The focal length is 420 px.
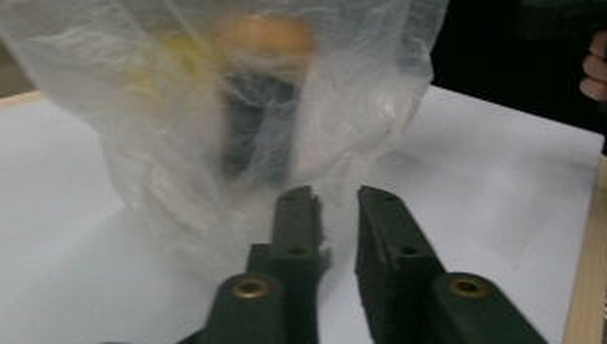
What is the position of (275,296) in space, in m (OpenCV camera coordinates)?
(-0.004, 0.019, 0.064)

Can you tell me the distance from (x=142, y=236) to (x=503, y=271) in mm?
253

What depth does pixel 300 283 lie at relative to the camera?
72 mm

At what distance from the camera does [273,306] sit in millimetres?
62

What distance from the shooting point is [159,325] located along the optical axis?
224 millimetres

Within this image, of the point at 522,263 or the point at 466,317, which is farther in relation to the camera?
the point at 522,263

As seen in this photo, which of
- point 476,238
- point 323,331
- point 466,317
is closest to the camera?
point 466,317

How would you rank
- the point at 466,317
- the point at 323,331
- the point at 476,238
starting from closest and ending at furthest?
the point at 466,317, the point at 323,331, the point at 476,238

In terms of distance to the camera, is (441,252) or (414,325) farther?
(441,252)

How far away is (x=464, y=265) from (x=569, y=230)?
119 mm

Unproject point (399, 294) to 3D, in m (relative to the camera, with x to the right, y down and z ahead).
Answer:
(0.017, 0.022, 0.076)

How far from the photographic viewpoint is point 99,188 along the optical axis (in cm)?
31.8

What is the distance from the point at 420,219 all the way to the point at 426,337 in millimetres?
270

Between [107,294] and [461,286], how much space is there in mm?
223

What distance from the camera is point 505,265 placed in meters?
0.30

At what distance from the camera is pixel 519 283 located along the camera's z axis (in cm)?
28.8

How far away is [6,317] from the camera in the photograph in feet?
0.71

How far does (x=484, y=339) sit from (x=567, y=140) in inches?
21.56

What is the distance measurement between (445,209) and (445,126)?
0.588ft

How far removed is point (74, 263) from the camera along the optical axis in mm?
253

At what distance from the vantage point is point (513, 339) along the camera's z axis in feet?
0.19

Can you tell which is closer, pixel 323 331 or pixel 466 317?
pixel 466 317

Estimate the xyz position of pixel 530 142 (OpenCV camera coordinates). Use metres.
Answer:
(0.264, -0.034, 0.494)
